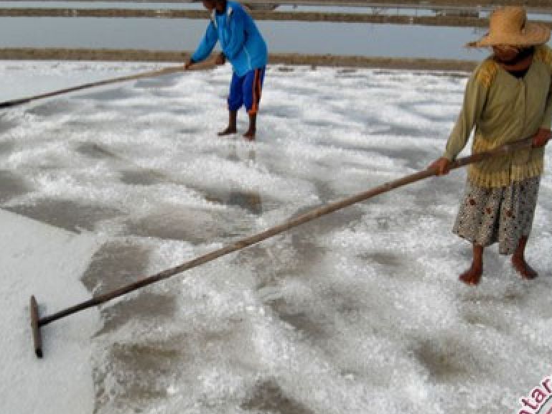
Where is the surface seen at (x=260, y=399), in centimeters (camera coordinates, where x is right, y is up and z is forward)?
(-6, -68, 189)

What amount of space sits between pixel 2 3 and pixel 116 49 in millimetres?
12699

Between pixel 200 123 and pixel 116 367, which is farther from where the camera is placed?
pixel 200 123

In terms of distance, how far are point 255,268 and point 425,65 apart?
258 inches

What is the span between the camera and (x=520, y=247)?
2.68 m

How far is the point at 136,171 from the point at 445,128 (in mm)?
2931

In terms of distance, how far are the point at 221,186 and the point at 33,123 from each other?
241 cm

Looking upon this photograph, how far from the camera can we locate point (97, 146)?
4.46 meters

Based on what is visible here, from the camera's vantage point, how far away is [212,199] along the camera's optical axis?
3.55 meters

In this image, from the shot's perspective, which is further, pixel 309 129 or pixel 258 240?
pixel 309 129

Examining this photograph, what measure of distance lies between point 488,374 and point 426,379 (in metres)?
0.24

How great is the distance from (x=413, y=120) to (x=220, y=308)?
3687 mm

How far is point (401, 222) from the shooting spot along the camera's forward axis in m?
3.28

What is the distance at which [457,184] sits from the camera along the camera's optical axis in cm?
389

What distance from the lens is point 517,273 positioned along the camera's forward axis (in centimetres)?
274

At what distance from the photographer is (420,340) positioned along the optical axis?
7.32 ft

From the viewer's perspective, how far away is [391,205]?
11.5 ft

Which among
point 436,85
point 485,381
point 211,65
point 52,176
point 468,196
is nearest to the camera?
point 485,381

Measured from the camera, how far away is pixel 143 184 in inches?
146

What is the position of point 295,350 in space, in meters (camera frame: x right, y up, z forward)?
(0.08, -0.57, 2.14)

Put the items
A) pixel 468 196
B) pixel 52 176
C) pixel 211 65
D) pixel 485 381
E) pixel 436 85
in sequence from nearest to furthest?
1. pixel 485 381
2. pixel 468 196
3. pixel 52 176
4. pixel 211 65
5. pixel 436 85

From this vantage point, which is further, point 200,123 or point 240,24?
point 200,123

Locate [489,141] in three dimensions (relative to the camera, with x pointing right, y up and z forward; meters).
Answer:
(0.92, 0.28, 2.43)
